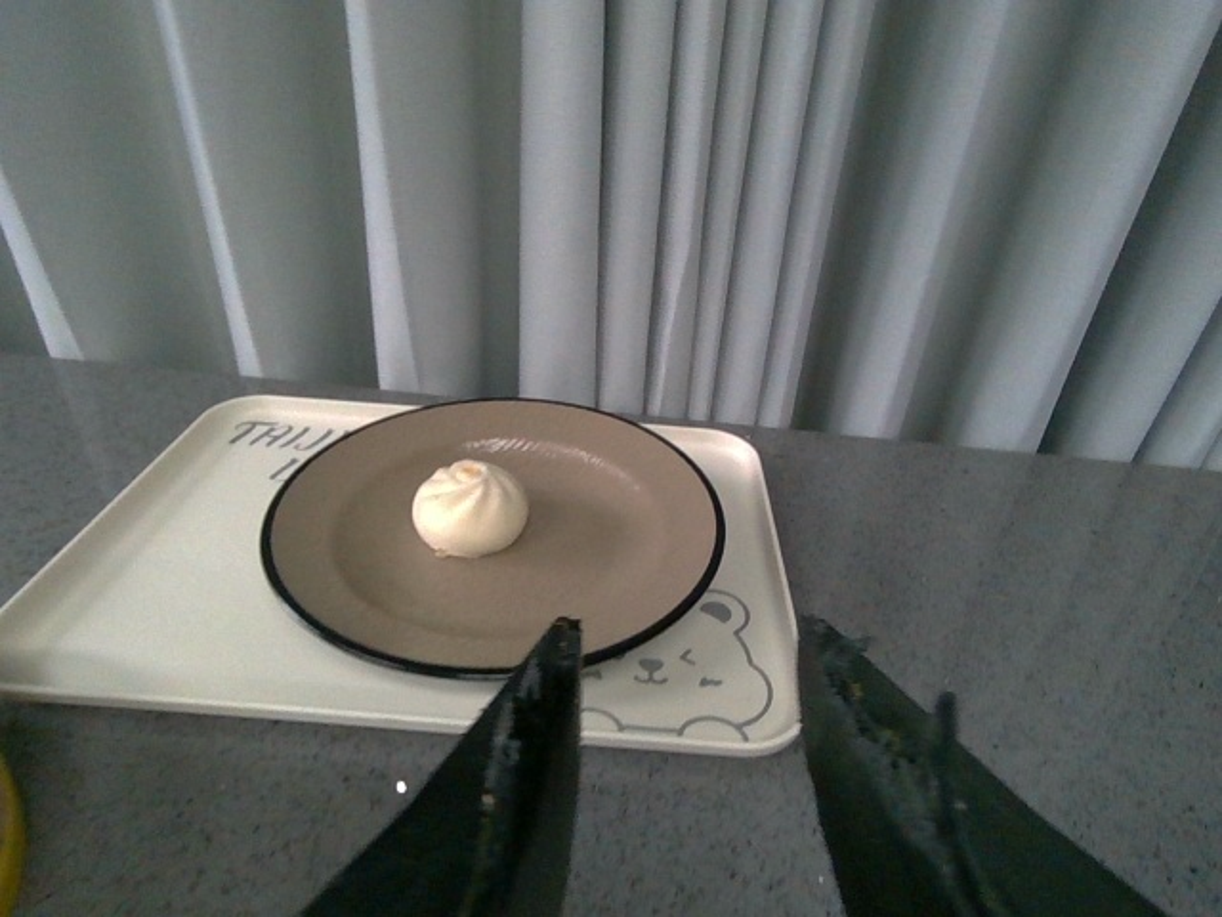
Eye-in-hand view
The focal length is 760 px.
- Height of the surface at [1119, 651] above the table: 0.0 cm
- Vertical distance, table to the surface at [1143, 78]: 26.0 cm
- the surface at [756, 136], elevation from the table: 21.6 cm
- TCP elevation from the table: 20.1 cm
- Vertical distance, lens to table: 27.1 cm
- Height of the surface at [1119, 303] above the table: 12.0 cm
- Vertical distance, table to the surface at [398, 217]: 15.4 cm
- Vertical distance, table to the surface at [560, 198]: 17.2 cm
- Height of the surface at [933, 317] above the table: 10.2 cm
